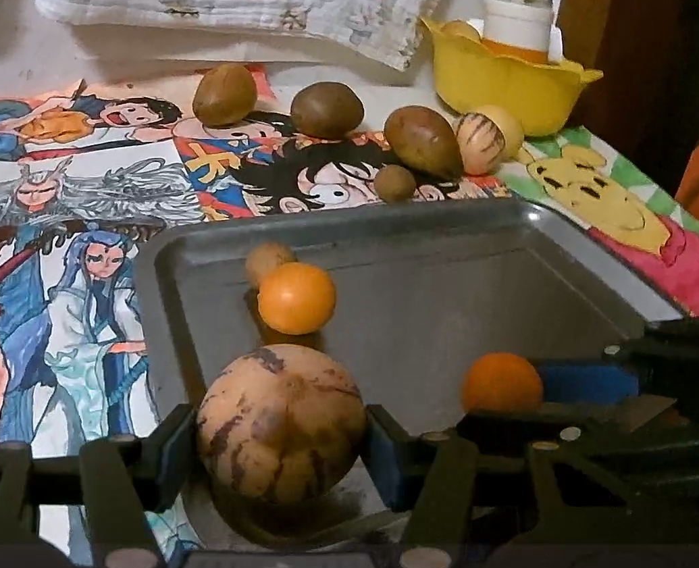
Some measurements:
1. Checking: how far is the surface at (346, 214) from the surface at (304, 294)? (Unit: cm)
about 10.3 cm
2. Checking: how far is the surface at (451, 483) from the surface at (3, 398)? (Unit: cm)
about 18.6 cm
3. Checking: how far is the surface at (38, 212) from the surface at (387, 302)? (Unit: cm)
about 22.2 cm
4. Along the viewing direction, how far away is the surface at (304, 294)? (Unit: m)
about 0.215 m
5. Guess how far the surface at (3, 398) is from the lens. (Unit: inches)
about 6.7 in
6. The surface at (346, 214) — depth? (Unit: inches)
about 12.0 in
